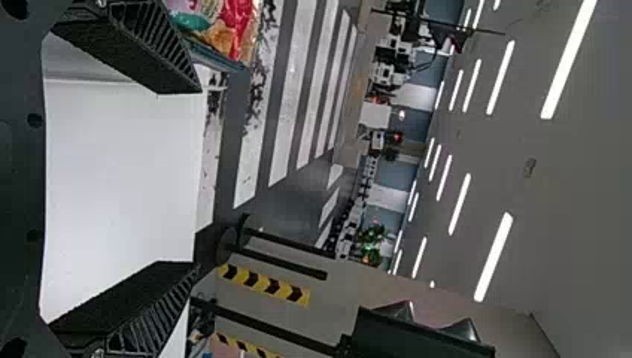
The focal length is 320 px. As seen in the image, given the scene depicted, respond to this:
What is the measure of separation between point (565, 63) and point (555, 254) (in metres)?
2.079

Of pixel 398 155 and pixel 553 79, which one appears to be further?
pixel 398 155

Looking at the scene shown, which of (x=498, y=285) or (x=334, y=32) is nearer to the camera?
(x=498, y=285)

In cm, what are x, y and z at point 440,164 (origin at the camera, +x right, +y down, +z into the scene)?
(366.1, -37.3, 951.2)

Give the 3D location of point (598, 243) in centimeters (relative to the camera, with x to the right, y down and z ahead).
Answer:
(201.5, 47.5, 228.6)

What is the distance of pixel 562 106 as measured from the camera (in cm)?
328.4

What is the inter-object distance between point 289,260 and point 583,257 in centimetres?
241.5

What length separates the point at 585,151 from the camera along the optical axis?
2722 mm

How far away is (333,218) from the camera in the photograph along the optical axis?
9.420 meters

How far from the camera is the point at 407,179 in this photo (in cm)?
1503.6

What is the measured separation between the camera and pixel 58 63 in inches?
14.03

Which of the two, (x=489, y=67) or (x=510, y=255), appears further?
(x=489, y=67)

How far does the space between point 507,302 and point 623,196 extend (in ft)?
5.483

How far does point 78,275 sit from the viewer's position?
0.450m

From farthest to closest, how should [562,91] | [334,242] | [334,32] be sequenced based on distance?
[334,242] > [334,32] > [562,91]

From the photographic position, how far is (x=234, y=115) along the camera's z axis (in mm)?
2328

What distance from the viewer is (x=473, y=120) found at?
6.974 metres

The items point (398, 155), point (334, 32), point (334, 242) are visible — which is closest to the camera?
point (334, 32)

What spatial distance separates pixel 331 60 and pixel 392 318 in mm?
3762

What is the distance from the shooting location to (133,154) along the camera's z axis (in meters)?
0.494

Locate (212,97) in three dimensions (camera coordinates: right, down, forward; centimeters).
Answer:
(-63.8, -49.1, 198.4)

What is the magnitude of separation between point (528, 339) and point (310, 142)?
3292mm

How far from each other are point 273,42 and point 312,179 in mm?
3001
